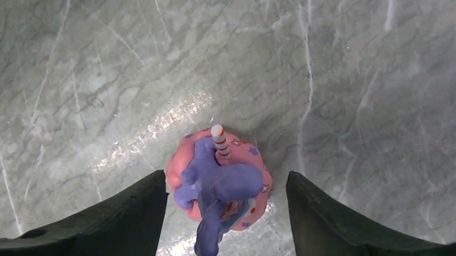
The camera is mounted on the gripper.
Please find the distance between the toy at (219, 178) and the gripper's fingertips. 0.024 m
